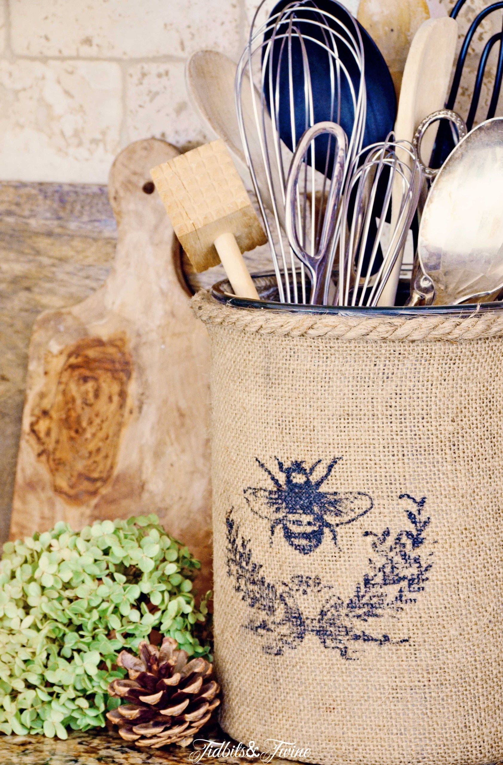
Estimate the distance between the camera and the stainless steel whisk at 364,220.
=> 62.2 centimeters
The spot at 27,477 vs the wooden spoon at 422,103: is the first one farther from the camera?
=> yep
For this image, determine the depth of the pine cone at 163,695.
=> 55.9 centimeters
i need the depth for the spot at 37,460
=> 74.8 centimeters
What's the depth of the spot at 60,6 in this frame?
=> 72.3 centimeters
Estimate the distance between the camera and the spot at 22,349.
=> 77.0 centimeters
